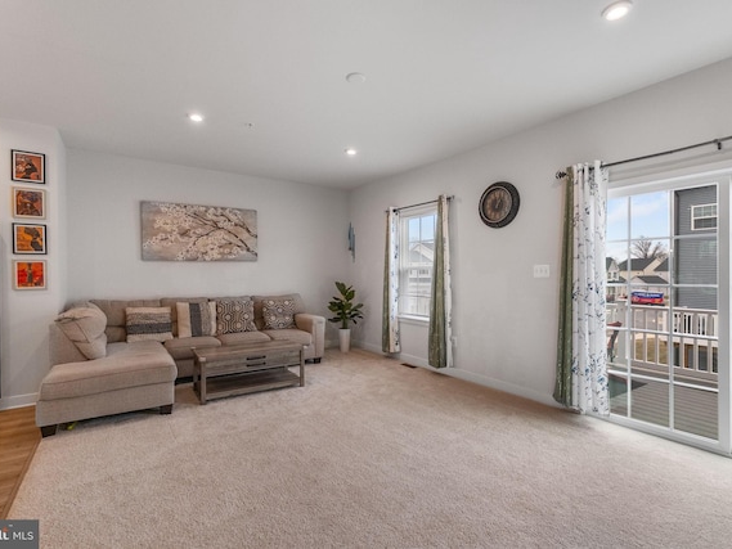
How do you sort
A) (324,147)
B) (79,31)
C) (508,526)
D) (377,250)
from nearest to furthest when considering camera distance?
1. (508,526)
2. (79,31)
3. (324,147)
4. (377,250)

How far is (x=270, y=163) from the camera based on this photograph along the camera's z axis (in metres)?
4.94

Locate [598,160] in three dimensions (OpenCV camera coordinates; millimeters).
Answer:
(1996, -983, 3201)

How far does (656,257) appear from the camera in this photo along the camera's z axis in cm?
299

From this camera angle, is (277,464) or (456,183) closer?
(277,464)

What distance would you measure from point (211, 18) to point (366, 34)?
0.89m

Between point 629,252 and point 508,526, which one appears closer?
point 508,526

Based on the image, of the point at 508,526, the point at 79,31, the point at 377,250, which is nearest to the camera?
the point at 508,526

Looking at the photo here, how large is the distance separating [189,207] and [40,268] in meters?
1.84

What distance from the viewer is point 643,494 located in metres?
2.14

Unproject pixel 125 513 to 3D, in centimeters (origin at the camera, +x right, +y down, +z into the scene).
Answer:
(-126, 125, 192)

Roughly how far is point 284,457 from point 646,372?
2964 mm

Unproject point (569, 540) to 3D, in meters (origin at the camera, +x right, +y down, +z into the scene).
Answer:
(0.96, 1.26, 1.76)

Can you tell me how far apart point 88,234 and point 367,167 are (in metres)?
3.60

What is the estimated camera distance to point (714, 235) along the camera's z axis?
269 cm

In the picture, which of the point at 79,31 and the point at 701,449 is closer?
the point at 79,31

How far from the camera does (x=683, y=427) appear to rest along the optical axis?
9.51 feet

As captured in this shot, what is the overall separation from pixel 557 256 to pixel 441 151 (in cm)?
183

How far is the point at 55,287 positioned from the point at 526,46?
4612 millimetres

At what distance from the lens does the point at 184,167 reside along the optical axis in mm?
5031

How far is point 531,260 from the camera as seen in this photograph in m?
3.75

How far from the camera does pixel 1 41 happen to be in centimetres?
228

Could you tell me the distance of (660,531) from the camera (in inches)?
72.3
